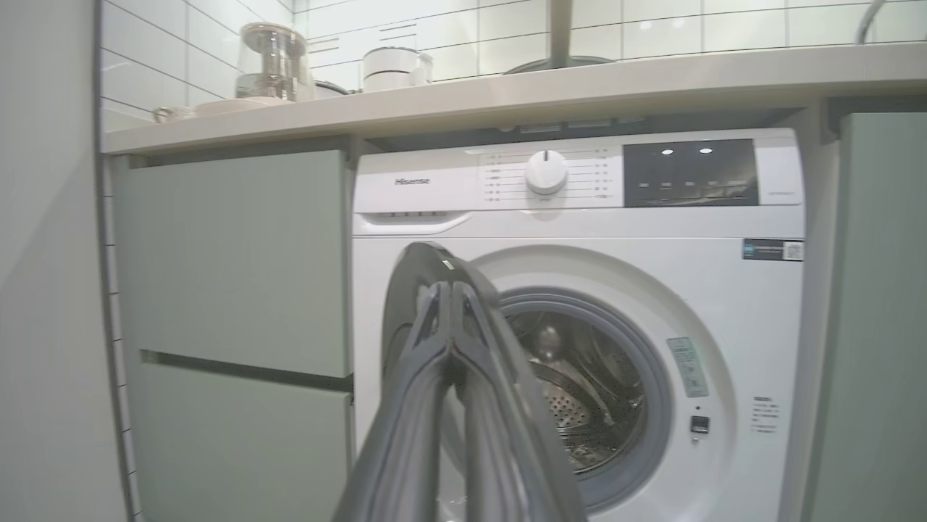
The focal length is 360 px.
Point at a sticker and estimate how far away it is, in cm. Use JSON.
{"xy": [681, 345], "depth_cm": 44.4}
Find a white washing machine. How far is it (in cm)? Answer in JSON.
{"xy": [628, 233], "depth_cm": 43.9}
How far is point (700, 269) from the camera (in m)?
0.42
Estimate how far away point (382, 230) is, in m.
0.53
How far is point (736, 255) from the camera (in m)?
0.41
